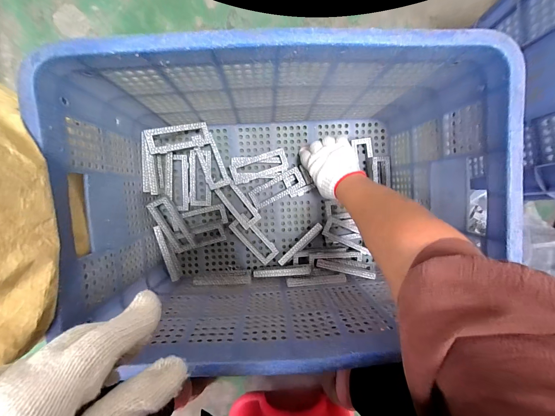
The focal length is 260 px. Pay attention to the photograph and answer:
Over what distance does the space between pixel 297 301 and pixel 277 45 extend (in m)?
0.363

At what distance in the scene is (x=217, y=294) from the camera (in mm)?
476

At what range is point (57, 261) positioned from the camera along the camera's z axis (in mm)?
252

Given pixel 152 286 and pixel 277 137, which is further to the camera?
pixel 277 137

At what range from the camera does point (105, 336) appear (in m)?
0.162

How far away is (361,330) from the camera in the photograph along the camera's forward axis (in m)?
0.334

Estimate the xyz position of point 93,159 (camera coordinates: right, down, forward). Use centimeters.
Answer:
(-24.2, -6.4, 34.1)

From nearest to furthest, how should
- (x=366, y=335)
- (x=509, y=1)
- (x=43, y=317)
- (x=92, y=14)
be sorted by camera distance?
(x=43, y=317) → (x=366, y=335) → (x=509, y=1) → (x=92, y=14)

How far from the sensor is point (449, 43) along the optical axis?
0.882ft

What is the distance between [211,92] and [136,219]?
0.814 ft

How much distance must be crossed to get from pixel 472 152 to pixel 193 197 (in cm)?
46.6

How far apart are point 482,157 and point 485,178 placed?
0.086ft

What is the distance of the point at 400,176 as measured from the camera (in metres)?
0.516

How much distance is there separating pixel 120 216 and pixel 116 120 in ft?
0.489

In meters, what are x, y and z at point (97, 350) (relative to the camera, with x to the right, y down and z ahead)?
(-0.107, 0.085, 0.155)

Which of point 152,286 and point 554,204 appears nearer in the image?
point 152,286

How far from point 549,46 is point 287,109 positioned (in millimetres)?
366

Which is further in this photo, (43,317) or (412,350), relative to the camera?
(43,317)

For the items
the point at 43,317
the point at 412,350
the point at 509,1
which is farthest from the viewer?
the point at 509,1

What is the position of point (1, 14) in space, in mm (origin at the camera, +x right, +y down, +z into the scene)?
(-540, -380, 508)

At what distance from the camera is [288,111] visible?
1.585ft

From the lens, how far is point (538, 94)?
0.371 m

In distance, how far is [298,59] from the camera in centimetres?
29.9
